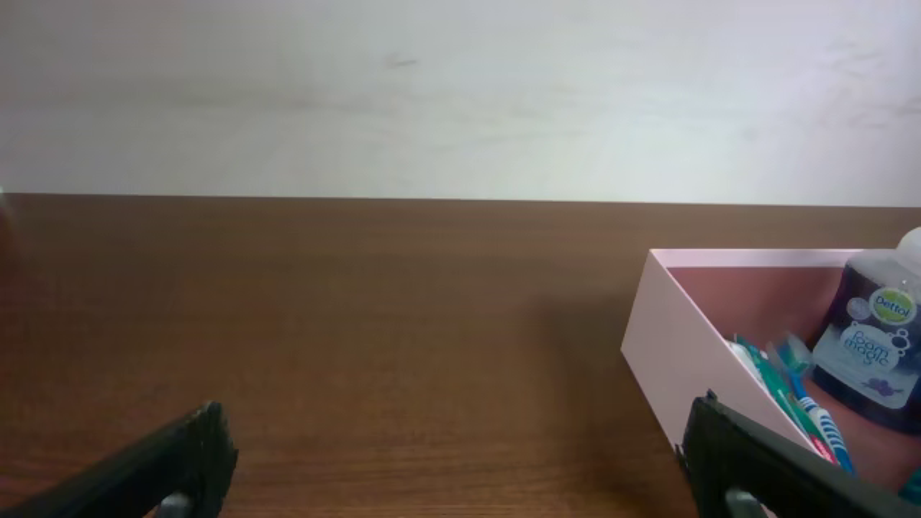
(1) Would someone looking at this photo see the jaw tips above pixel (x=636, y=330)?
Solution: No.
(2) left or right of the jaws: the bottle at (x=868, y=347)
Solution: Looks like right.
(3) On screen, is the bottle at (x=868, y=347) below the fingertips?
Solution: No.
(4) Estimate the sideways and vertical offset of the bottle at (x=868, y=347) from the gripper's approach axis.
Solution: The gripper should go 26.6 cm to the right and 11.0 cm down.
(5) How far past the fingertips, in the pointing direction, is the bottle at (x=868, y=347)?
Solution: That'd be 17.5 cm.
